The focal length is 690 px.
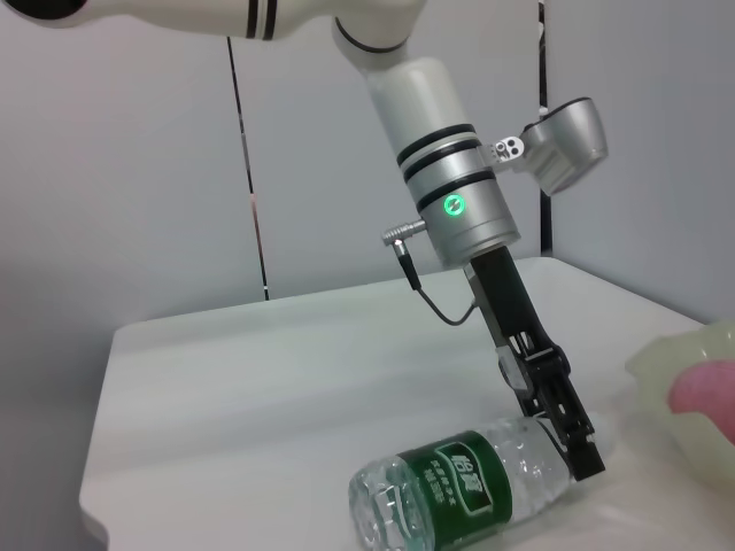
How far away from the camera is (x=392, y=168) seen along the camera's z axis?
3.082 feet

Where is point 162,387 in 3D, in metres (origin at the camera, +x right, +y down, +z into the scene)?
(-0.207, 0.108, 0.681)

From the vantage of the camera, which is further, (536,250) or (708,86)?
(536,250)

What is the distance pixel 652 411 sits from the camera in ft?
1.567

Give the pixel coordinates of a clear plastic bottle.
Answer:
[459, 494]

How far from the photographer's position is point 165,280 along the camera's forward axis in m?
0.909

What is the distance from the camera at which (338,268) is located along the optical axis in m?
0.964

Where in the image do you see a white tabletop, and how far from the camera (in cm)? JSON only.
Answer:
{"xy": [253, 390], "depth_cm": 65.9}

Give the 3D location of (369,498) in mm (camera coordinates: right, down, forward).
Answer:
(-3, 126, 395)

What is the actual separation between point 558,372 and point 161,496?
0.292 metres

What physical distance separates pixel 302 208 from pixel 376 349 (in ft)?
0.916

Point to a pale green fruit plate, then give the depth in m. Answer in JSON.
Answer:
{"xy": [650, 365], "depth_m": 0.526}

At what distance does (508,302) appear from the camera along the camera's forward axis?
1.471 ft

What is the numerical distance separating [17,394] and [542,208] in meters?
0.747

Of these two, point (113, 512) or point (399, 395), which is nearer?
point (113, 512)

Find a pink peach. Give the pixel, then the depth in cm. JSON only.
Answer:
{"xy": [706, 396], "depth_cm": 47.0}

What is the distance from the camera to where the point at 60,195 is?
0.848m

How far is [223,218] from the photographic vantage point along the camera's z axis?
35.66 inches

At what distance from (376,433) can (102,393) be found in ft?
0.953

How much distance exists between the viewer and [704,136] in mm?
680

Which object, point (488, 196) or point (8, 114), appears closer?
point (488, 196)
